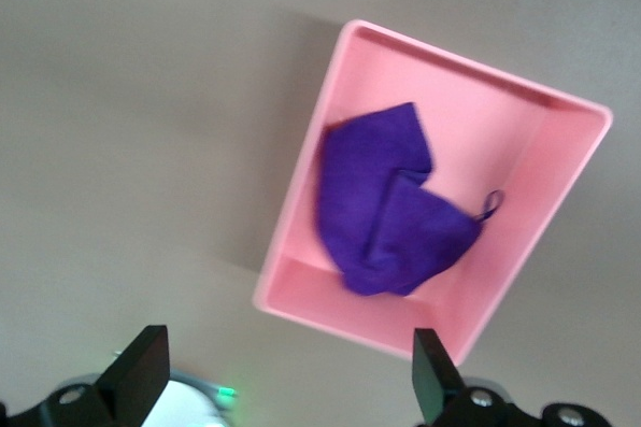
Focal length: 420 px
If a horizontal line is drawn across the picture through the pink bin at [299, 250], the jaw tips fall below it.
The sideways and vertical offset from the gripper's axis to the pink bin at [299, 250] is 17 mm to the left and 69 mm down.
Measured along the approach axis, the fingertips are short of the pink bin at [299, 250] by 377 mm.
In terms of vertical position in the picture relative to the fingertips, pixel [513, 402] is further down.
